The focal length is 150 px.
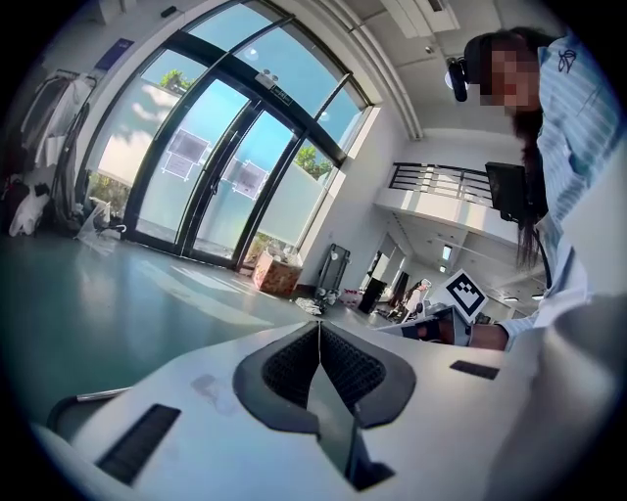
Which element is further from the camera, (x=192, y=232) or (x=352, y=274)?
(x=352, y=274)

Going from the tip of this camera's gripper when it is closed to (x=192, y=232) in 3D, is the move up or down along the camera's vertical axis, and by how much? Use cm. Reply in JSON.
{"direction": "up", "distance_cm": 28.8}

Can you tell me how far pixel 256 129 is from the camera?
62.39 inches

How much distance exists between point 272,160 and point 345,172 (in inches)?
50.22

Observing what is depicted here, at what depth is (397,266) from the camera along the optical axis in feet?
20.266

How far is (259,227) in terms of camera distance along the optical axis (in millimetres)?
2177

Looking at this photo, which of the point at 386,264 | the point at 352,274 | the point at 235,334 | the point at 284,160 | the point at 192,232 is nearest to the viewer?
the point at 235,334

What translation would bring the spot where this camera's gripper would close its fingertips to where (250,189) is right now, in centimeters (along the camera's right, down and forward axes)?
(-91.9, -91.0, 176.9)

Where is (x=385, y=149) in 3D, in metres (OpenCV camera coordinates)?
(1.585, -2.315, 2.799)

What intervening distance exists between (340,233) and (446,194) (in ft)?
7.511

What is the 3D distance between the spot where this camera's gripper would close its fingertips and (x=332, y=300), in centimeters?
274.1

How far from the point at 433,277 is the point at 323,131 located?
22.433 feet

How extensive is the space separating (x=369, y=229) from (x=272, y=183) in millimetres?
2422

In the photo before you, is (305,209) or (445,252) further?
(445,252)

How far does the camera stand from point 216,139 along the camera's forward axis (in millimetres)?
1352

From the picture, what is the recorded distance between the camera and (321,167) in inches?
96.78

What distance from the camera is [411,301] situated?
2.704 metres

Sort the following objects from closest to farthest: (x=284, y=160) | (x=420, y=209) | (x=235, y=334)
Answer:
(x=235, y=334), (x=284, y=160), (x=420, y=209)

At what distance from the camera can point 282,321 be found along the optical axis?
5.030 ft

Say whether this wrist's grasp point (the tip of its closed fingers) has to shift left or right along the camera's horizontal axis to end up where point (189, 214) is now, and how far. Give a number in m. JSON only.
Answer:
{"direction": "left", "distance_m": 1.571}

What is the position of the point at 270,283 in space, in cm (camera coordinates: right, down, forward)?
(-63.9, 46.7, 203.5)

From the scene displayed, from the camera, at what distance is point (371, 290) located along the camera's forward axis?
399.0 centimetres

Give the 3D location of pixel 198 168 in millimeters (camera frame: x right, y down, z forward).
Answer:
(-1413, -990, 1372)

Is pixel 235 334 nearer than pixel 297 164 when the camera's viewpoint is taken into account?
Yes

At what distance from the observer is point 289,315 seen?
67.36 inches

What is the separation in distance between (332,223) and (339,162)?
1183mm

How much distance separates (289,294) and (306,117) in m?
2.802
